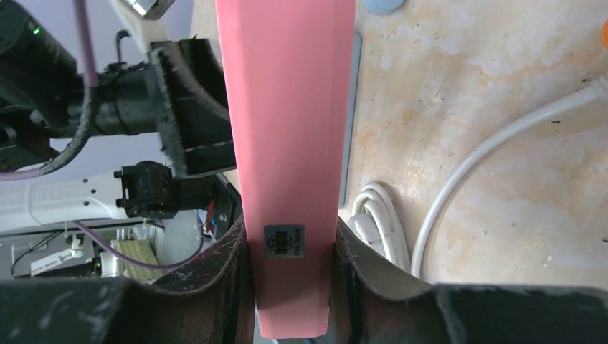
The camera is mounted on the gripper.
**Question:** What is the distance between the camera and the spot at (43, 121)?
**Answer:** 259 millimeters.

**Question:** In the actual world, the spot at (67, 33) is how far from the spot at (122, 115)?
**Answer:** 504 millimeters.

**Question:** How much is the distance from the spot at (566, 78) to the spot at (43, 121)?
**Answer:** 379 millimeters.

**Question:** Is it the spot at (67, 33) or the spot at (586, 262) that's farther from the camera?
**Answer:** The spot at (67, 33).

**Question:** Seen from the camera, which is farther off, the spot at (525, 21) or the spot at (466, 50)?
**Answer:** The spot at (466, 50).

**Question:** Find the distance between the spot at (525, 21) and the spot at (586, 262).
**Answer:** 146 millimeters.

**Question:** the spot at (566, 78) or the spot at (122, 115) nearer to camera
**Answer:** The spot at (566, 78).

